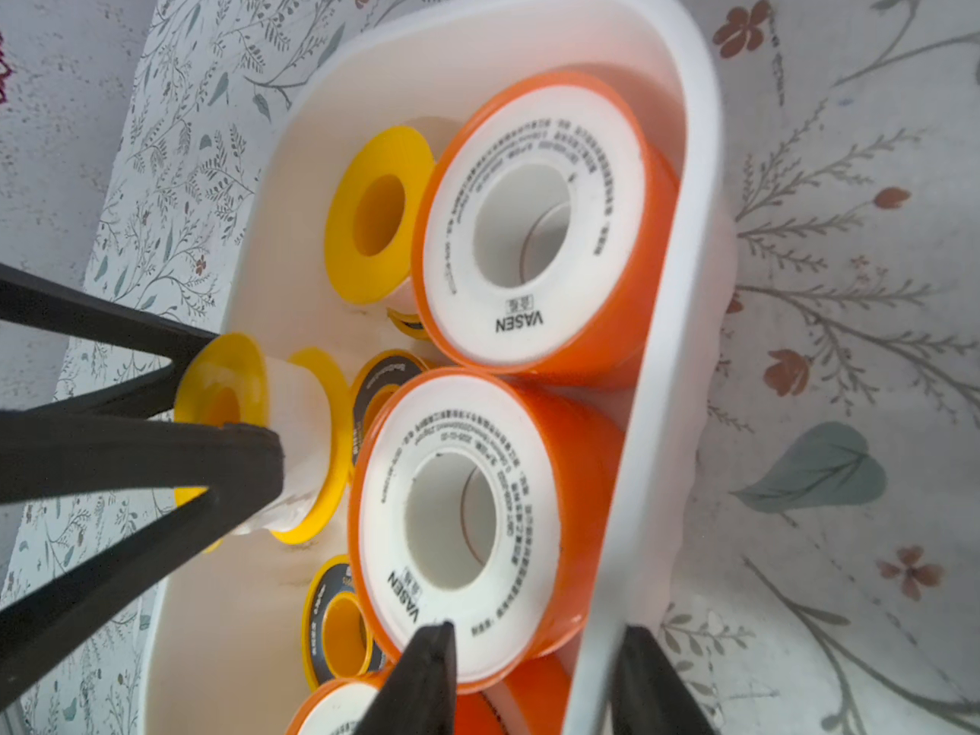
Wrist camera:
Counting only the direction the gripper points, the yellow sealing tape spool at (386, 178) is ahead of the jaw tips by 121 mm.
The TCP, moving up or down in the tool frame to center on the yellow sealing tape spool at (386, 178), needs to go 63 mm up.
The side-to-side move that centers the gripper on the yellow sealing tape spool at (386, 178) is 51 mm left.
